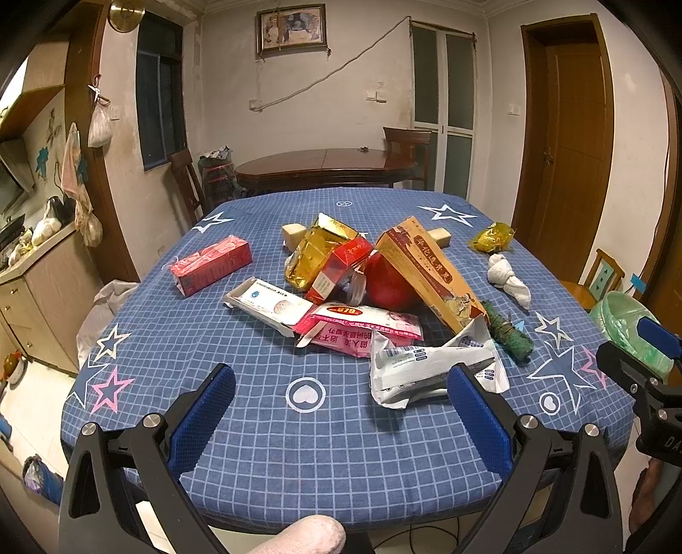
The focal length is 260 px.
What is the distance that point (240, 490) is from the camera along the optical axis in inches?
5.81

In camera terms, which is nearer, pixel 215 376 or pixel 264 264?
pixel 215 376

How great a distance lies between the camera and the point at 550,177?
141.9 centimetres

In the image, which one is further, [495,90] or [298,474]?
[495,90]

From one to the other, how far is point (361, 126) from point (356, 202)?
171.1cm

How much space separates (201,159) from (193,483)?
2.29 metres

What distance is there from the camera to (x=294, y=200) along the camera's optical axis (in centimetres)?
69.0

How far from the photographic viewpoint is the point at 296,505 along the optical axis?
5.60 inches

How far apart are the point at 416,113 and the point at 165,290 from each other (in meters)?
2.38

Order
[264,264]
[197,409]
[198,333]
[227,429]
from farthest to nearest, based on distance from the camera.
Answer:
[264,264], [198,333], [227,429], [197,409]

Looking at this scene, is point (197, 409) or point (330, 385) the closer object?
point (197, 409)

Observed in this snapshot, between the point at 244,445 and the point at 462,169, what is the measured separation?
270.2cm

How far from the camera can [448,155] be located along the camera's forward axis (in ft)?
6.89

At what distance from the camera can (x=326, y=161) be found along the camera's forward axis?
4.284ft

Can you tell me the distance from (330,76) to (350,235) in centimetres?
217.1

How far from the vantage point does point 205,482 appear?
0.485 ft

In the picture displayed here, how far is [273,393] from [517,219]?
2.29m

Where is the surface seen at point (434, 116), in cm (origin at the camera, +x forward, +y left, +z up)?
(188.2, -85.5, 158.5)

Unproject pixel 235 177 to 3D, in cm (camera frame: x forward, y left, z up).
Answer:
(191.9, 88.3, 94.6)

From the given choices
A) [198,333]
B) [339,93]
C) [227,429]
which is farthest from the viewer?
[339,93]

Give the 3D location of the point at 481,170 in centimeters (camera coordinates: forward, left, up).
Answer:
(210.3, -137.2, 117.9)

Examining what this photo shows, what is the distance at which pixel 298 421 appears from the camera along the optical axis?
0.20 m

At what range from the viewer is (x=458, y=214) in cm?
60.0
